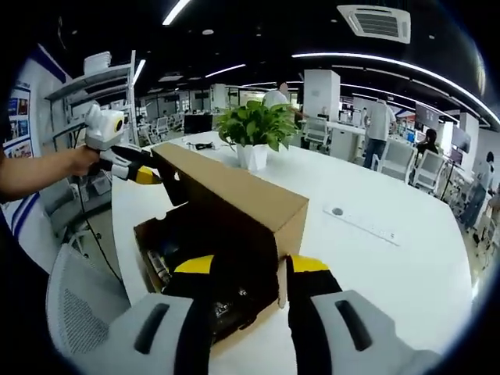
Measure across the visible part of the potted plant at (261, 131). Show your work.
Actual span ≈ 24.3 cm
Edge pixels: (242, 106), (276, 151)
Apparent span = √((276 − 242)² + (151 − 106)²) = 56 px
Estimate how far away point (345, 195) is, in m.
0.56
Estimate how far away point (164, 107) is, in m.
5.59
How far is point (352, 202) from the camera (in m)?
0.52
